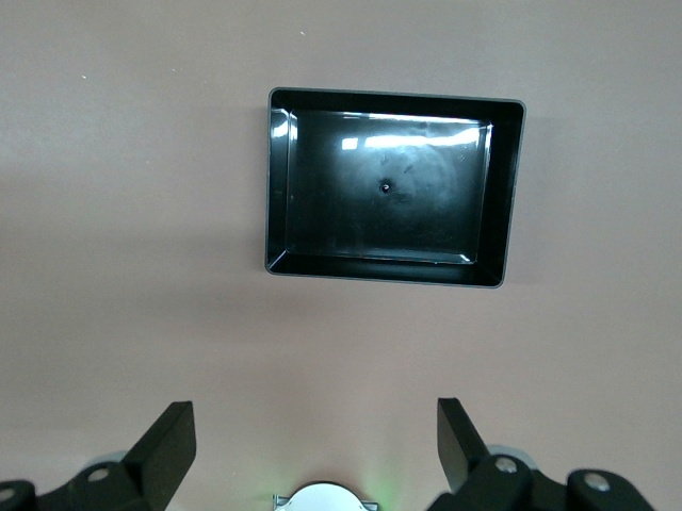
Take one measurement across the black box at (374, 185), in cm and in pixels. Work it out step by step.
Real size: about 33.8 cm
Edge pixels: (268, 179), (514, 195)
Size in pixels = sqrt((514 - 268)^2 + (195 - 179)^2) = 247 px
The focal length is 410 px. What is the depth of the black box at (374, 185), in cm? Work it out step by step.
Depth = focal length * real size / size in pixels = 410 * 33.8 / 247 = 56.1 cm
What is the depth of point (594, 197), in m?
0.615
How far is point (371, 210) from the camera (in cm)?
63.4
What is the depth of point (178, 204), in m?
0.643
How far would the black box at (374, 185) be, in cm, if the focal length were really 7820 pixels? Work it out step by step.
Depth = focal length * real size / size in pixels = 7820 * 33.8 / 247 = 1070.1 cm
